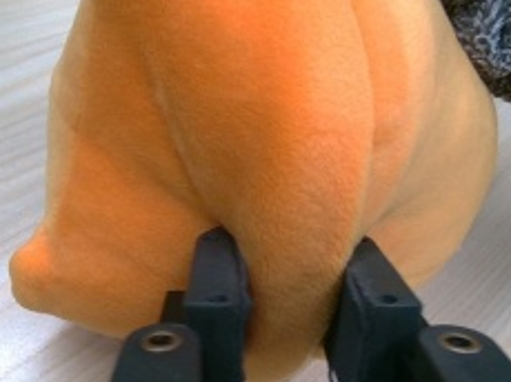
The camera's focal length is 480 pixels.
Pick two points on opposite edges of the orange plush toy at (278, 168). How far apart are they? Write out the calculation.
Physical size: about 10.4 cm
Edges: (49, 117), (473, 213)
Size in the image = sqrt((473 - 49)^2 + (213 - 117)^2) = 435 px
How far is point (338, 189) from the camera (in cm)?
8.0
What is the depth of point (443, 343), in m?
0.07
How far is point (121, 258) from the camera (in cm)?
9.9
